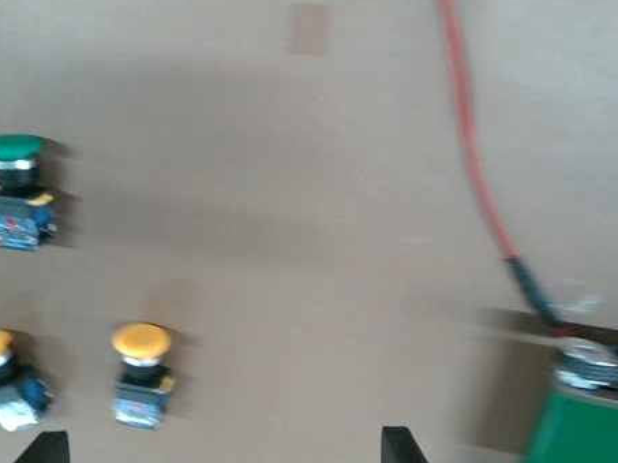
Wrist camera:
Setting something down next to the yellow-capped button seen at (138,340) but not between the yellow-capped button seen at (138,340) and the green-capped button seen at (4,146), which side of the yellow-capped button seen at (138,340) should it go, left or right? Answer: Right
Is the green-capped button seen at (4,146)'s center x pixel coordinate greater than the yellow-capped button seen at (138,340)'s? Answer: No
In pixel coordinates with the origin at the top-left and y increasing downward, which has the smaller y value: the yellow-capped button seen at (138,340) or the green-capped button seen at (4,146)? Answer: The green-capped button
